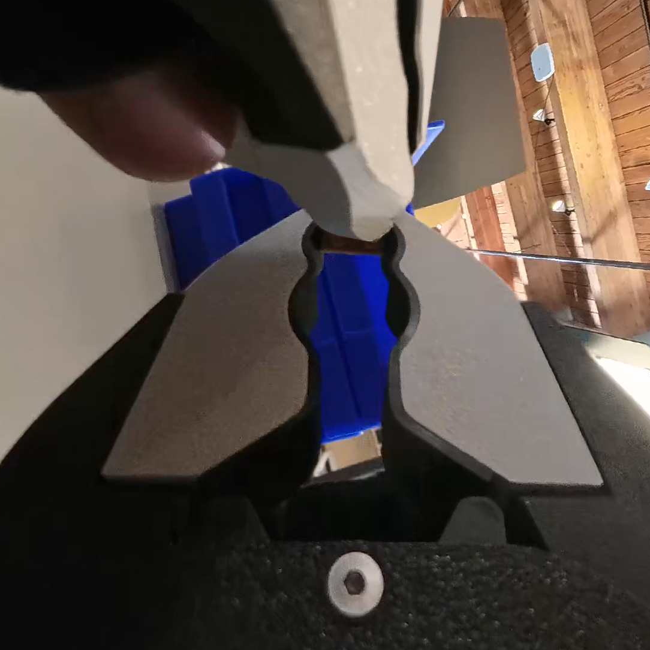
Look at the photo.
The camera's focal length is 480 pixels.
**Determine whether pixel (115,467) is positioned at a distance of less than 14 centimetres from the camera. Yes or no?**
yes

**Determine whether pixel (402,539) is positioned at a distance of less than 9 centimetres from the camera. Yes or no?**
no

**Determine whether pixel (625,282) is positioned at a distance of less than 700 centimetres from the camera. Yes or no?**
yes

**Determine whether pixel (414,527) is positioned at a distance of less than 10 centimetres from the camera. Yes or no?**
no

**Determine whether pixel (276,389) is positioned at a distance of less than 4.9 centimetres from the camera. Yes or no?**
no

**Determine whether pixel (566,143) is positioned at a distance of less than 200 centimetres from the camera. Yes or no?**
no

